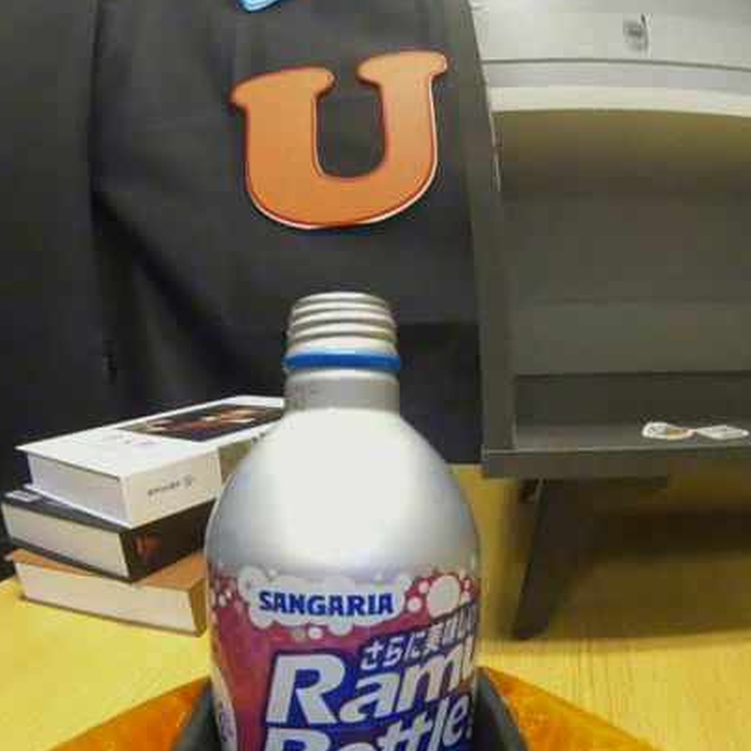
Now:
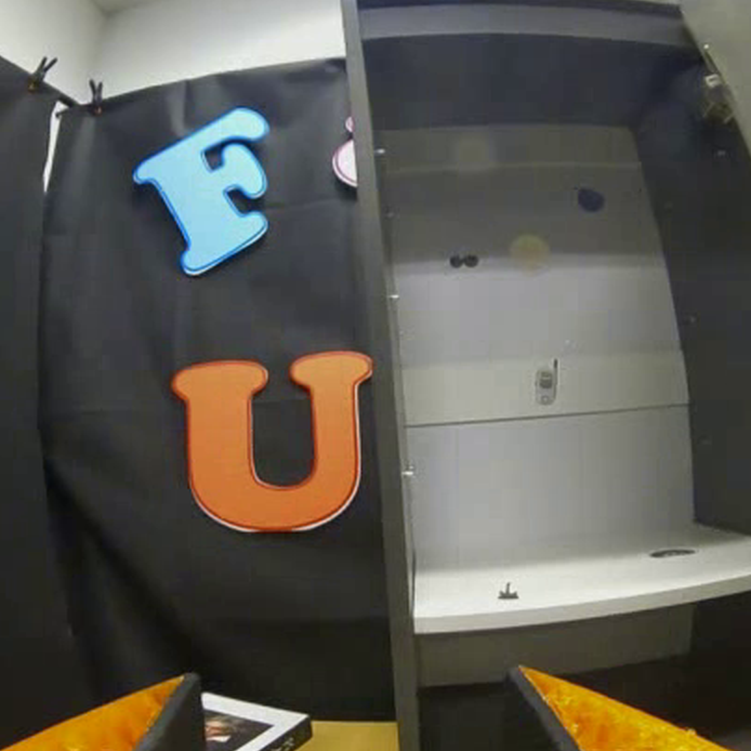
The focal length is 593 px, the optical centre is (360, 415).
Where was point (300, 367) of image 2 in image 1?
[367, 67]
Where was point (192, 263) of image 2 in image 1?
[252, 0]
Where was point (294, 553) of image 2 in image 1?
[363, 249]
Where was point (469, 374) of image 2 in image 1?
[548, 39]
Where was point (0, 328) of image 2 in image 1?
[52, 71]
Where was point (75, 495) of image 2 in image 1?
[123, 225]
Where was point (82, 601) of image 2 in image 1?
[125, 344]
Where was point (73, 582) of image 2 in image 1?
[116, 323]
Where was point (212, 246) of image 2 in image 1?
out of view
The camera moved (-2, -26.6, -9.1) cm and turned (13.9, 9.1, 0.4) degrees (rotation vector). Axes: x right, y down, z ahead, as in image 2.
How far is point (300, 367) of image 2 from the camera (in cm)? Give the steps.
In image 1: (367, 67)
Lens distortion: too large to triangulate
Estimated depth ≈ 85.8 cm
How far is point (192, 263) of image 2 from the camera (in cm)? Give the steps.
In image 1: (252, 0)
Lens distortion: too large to triangulate
Estimated depth ≈ 91.6 cm
